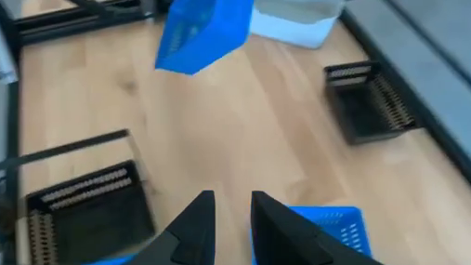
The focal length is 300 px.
**What's the left-right separation from the fingertips to the blue basket near (x=339, y=219) in centimetres? Tell me briefly.**
For the blue basket near (x=339, y=219): 18.8 centimeters to the right.

**How far must the jaws travel forward to reach the level of the blue basket near (x=339, y=219) in centimetres? Tell me briefly.**
Still 27.3 centimeters.

**Up or down from the gripper's aim in the wrist cam: how far to the blue basket near (x=339, y=219) in centimetres? Tell me briefly.**
It's 17.6 centimeters down.

